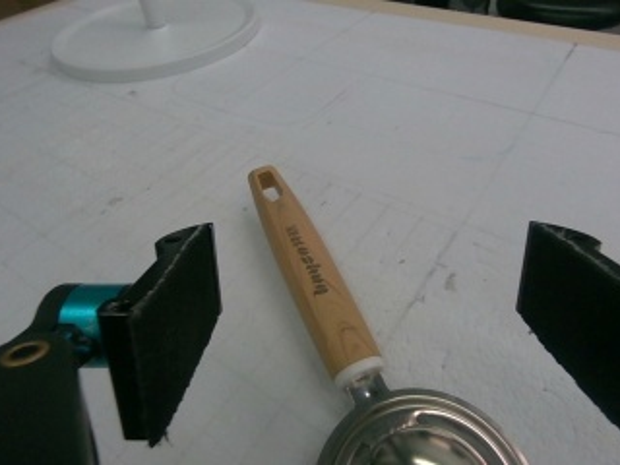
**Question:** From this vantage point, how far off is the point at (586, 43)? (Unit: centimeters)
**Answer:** The camera is 35.3 cm from the point at (586, 43).

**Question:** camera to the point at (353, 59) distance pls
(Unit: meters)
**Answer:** Around 0.370 m.

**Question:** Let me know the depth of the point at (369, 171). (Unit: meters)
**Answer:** Approximately 0.257 m.

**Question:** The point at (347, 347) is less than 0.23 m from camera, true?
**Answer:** yes

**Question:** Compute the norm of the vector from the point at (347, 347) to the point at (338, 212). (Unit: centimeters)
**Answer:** I get 9.5 cm.

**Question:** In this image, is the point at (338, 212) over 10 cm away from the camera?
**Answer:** yes

